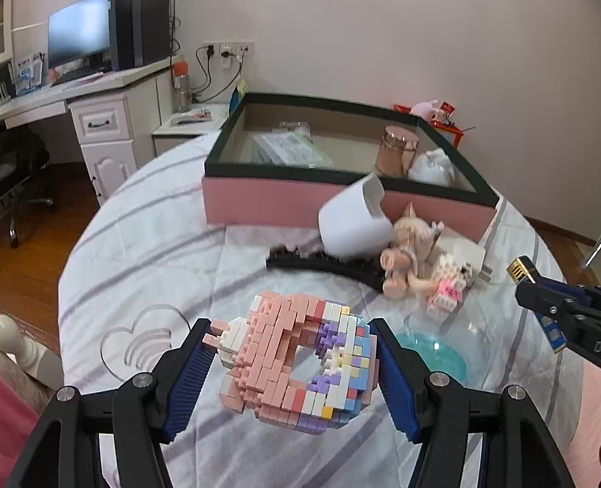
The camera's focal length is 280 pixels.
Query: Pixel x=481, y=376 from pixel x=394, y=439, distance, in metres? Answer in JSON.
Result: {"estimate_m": 0.085}
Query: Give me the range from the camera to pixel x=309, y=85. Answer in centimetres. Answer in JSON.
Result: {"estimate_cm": 125.2}
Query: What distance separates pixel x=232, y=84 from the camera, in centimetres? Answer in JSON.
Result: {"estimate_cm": 124.0}
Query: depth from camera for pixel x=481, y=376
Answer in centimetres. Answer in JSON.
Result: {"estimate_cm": 15.7}
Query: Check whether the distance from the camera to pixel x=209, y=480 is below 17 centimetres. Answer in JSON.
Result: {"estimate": true}
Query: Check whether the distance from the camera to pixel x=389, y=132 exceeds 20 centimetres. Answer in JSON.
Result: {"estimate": true}
